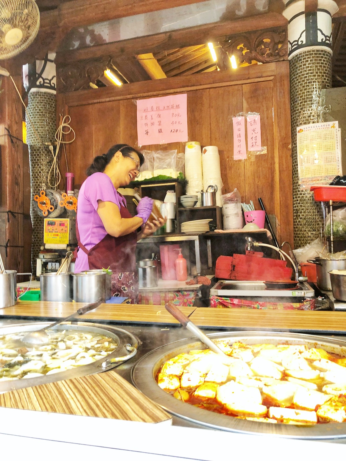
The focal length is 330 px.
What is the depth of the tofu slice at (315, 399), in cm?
65.5
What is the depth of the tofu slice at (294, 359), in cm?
84.0
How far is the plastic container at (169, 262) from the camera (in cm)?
318.8
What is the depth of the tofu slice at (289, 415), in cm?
60.3
